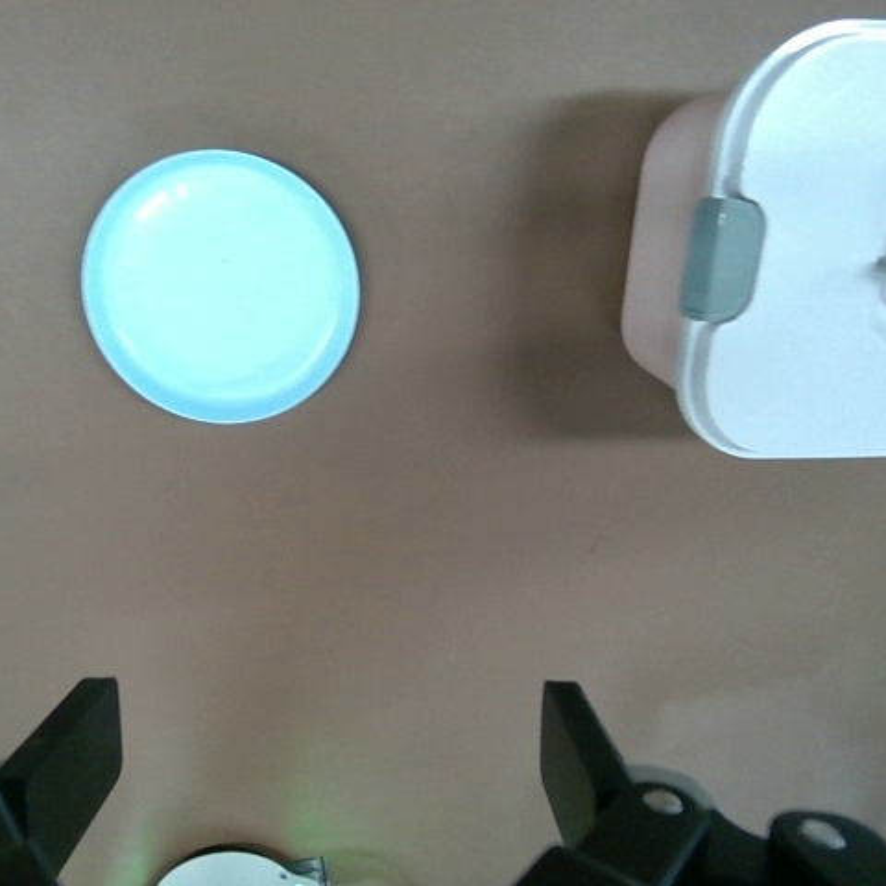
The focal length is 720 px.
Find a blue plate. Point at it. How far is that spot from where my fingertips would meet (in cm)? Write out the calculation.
Where the fingertips would meet: pixel (330, 721), depth ≈ 16.4 cm
Blue plate: pixel (222, 285), depth ≈ 50.0 cm
Forward = object depth - fingertip depth = 50.0 - 16.4 = 33.6 cm
Right of the fingertips ≈ -9.6 cm
Down from the fingertips ≈ -17.8 cm
Straight-line distance = sqrt(forward^2 + right^2 + down^2) = sqrt(33.6^2 + (-9.6)^2 + (-17.8)^2) = 39.2 cm
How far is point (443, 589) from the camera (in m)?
0.619
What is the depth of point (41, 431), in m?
0.525
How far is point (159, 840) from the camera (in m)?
0.677
